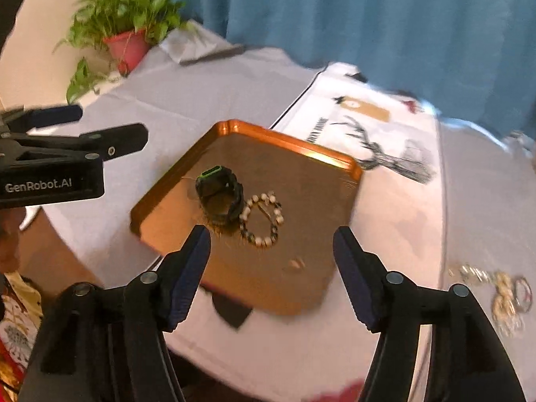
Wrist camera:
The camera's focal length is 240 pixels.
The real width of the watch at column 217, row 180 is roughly 5.8 cm.
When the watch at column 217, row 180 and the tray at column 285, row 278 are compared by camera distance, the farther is the watch.
